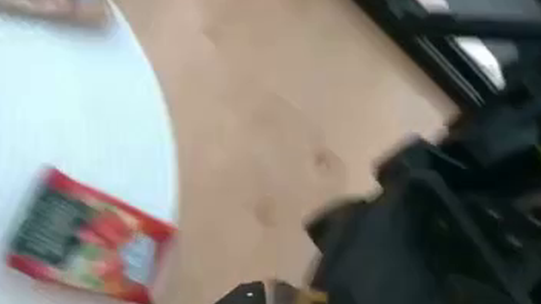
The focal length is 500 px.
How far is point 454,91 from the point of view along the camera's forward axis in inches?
23.03

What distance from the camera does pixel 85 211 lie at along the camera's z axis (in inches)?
10.33

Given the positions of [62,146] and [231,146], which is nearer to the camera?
[62,146]

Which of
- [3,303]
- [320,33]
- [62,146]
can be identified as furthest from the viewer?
[320,33]

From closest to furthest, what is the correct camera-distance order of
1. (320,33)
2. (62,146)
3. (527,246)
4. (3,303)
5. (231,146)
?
(527,246) < (3,303) < (62,146) < (231,146) < (320,33)

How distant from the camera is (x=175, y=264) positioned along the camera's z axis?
0.287m

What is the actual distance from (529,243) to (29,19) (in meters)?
0.287

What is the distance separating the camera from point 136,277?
261mm

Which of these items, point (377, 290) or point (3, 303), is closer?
point (377, 290)

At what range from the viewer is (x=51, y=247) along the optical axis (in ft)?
0.797

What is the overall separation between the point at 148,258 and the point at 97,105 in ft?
0.320

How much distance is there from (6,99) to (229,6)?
7.87 inches

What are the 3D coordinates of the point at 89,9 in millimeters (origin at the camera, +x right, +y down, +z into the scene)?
(-111, -86, 325)

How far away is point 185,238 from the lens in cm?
29.8

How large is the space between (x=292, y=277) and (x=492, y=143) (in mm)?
217

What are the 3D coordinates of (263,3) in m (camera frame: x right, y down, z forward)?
(-0.005, -0.127, 0.448)

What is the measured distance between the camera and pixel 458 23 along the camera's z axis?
0.537 meters

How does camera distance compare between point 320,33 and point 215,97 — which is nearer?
point 215,97

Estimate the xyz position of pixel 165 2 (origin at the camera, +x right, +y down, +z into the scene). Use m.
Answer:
(-0.075, -0.106, 0.376)

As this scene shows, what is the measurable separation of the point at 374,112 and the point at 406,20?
0.134 m

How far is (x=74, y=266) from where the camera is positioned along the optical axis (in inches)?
9.63

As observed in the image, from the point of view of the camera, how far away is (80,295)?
248 mm

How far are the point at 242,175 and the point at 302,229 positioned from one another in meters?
0.060
